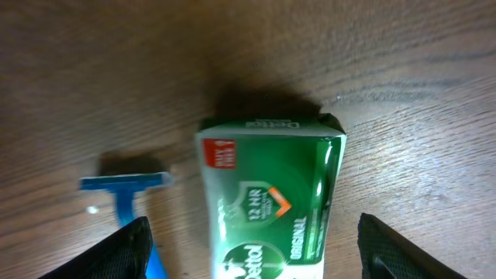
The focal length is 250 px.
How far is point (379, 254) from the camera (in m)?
0.079
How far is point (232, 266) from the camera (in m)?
0.112
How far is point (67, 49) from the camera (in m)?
0.104
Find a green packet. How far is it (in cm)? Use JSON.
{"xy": [271, 159], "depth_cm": 9.1}
